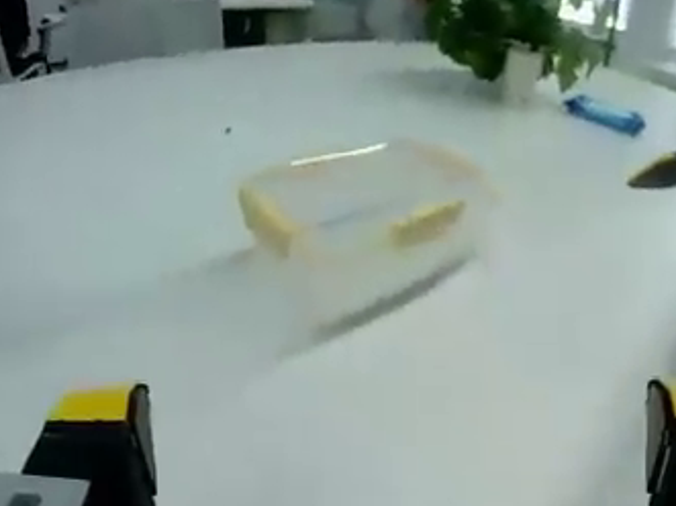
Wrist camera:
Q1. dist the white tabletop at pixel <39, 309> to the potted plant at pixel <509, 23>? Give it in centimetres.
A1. Around 80.9 centimetres, point to point.

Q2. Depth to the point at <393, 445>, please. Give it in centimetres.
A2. The depth is 21.4 centimetres.

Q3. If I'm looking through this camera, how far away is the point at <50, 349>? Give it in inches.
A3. Roughly 9.4 inches from the viewpoint.

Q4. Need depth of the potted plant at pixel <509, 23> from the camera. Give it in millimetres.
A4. I'd say 662 millimetres.

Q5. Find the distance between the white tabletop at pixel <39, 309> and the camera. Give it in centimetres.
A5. Estimated at 26.4 centimetres.

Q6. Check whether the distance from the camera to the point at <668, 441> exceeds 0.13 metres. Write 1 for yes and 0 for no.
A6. 0

